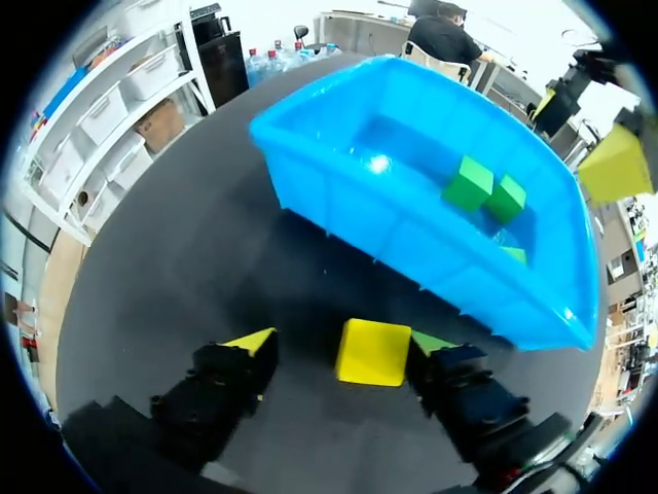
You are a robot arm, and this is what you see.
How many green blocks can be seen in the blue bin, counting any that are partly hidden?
Three green blocks
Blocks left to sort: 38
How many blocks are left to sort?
38 blocks
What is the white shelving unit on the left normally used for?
It is normally used for storing things.
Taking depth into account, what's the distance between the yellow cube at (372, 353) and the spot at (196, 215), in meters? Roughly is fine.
0.16 metres
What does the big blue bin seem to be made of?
It seems to be made of shiny plastic.
